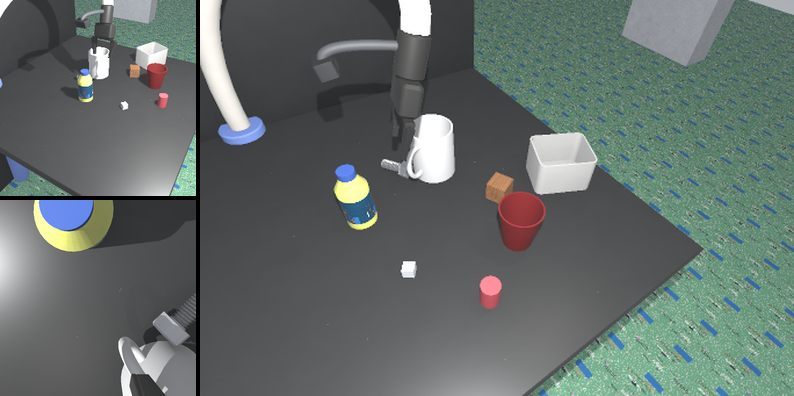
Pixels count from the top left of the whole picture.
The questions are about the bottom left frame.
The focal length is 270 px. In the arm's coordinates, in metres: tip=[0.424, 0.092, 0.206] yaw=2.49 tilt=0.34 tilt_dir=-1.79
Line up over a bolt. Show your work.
Bolt: pixel (183, 317)
Where the gripper would land: (82, 311)
Offset right in the picture ≈ 0.098 m
Offset up in the picture ≈ 0.003 m
Picture right, in the arm's axes = (cos(yaw), sin(yaw)) = (cos(2.49), sin(2.49)) = (-0.795, 0.606)
Picture up, in the arm's axes = (-sin(yaw), cos(yaw)) = (-0.606, -0.795)
Move = offset right * picture right + offset up * picture up = 0.098 * (-0.795, 0.606) + 0.003 * (-0.606, -0.795) = (-0.080, 0.057) m
Goal = tip + move = (0.424, 0.092) + (-0.080, 0.057) = (0.344, 0.149) m
Distance to move = sqrt((-0.080)^2 + 0.057^2) = 0.098 m
Already lined up (within 0.02 m)? 0.098 >= 0.02, so no
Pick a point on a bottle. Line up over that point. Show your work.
Bottle: pixel (72, 221)
Where the gripper would land: (82, 311)
Offset right in the picture ≈ 0.002 m
Offset up in the picture ≈ 0.082 m
Picture right, in the arm's axes = (cos(yaw), sin(yaw)) = (cos(2.49), sin(2.49)) = (-0.795, 0.606)
Picture up, in the arm's axes = (-sin(yaw), cos(yaw)) = (-0.606, -0.795)
Move = offset right * picture right + offset up * picture up = 0.002 * (-0.795, 0.606) + 0.082 * (-0.606, -0.795) = (-0.051, -0.064) m
Goal = tip + move = (0.424, 0.092) + (-0.051, -0.064) = (0.373, 0.028) m
Distance to move = sqrt((-0.051)^2 + (-0.064)^2) = 0.082 m
Already lined up (within 0.02 m)? 0.082 >= 0.02, so no
